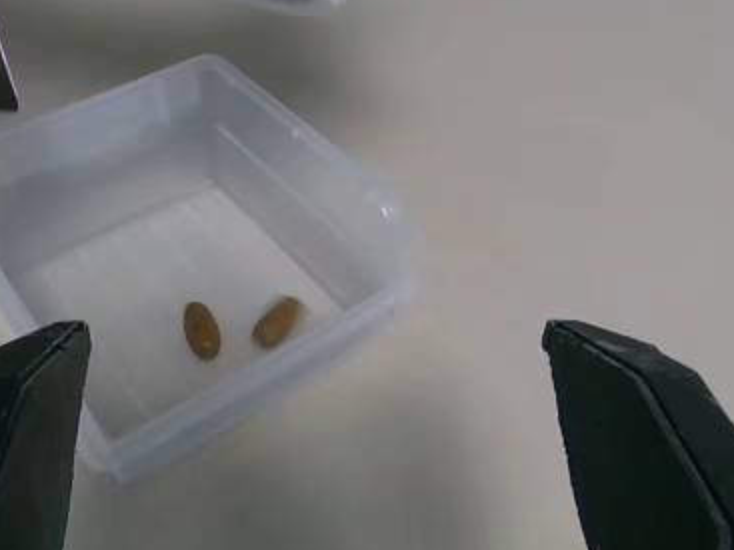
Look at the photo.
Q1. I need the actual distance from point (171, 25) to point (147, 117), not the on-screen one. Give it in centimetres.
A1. 12.5 centimetres

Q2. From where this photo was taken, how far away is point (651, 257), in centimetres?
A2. 26.5 centimetres

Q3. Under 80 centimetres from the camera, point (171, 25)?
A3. yes

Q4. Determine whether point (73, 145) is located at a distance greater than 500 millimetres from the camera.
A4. no

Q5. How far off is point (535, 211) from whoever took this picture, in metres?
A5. 0.280 metres

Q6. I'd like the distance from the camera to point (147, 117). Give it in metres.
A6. 0.265 metres

